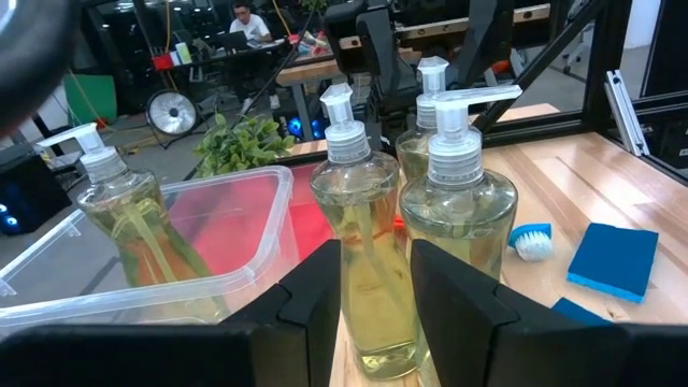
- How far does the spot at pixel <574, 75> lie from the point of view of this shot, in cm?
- Around 335.6 cm.
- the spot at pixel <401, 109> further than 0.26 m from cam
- yes
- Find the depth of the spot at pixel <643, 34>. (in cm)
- 304.8 cm or so.
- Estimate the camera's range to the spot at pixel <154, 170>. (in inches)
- The camera is 129.5 in from the spot at pixel <154, 170>.
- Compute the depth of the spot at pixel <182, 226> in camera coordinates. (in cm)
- The spot at pixel <182, 226> sits about 41.2 cm away.
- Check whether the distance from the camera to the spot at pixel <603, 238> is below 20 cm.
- no
